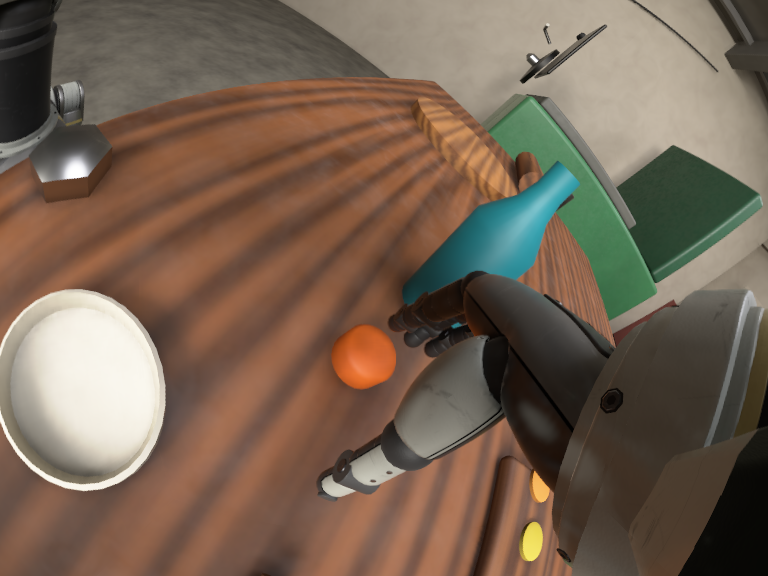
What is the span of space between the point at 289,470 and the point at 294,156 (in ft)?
0.939

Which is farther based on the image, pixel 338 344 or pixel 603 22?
pixel 603 22

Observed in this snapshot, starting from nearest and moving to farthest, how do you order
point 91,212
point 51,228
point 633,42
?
1. point 51,228
2. point 91,212
3. point 633,42

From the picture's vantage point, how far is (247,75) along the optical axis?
1833 millimetres

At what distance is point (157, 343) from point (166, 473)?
7.2 centimetres

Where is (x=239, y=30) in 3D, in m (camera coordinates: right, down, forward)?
(-1.475, -2.628, 2.174)

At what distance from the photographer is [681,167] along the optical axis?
7.515ft

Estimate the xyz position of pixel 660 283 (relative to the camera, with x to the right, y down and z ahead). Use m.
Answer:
(5.193, -0.085, 4.244)

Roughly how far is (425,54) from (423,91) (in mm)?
4026

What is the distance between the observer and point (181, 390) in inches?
5.49

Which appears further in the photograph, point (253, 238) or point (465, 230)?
point (465, 230)

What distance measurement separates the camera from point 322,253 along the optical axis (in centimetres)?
25.7

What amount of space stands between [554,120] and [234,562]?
250.4 centimetres

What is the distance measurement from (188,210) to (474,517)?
338 millimetres

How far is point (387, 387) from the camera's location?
0.756ft

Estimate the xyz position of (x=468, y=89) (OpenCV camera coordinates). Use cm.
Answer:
(124.7, -292.8, 384.8)

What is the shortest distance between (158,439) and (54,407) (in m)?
0.061

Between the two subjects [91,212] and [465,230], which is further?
[465,230]

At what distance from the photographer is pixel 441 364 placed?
0.079 meters

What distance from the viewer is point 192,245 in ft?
0.604

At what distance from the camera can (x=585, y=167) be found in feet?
5.897

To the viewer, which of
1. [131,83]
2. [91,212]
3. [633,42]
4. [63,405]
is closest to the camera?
[63,405]

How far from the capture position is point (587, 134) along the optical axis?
354.7 cm
